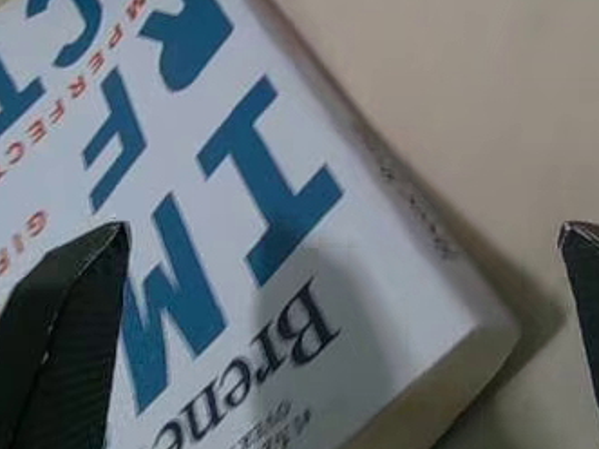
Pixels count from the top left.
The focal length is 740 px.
(1) What distance separates the spot at pixel (x=418, y=422) from the camera, in metres? Just the number.
Solution: 0.115
(2) What distance separates the spot at pixel (x=460, y=76) from the camera, in metres? Just the number.
Solution: 0.123
(3) What distance separates the spot at pixel (x=494, y=189) from the camera, in metres? Just the number.
Solution: 0.116
(4) What distance separates the spot at pixel (x=576, y=268) from the camera, in metres? Just the number.
Solution: 0.105
(5) What distance separates the spot at pixel (x=69, y=355) from the camera, in metres? Just the number.
Solution: 0.083
(6) What distance separates the spot at pixel (x=379, y=19) from the camera, in metres? Just the number.
Solution: 0.140
(7) Compute the depth of the spot at pixel (x=594, y=134) in camera coordinates. (Unit: metres) Just the number.
Solution: 0.105
(8) what is distance between the spot at pixel (x=460, y=76) and the spot at pixel (x=379, y=19)
(Unit: metres) Just the number.
Solution: 0.026
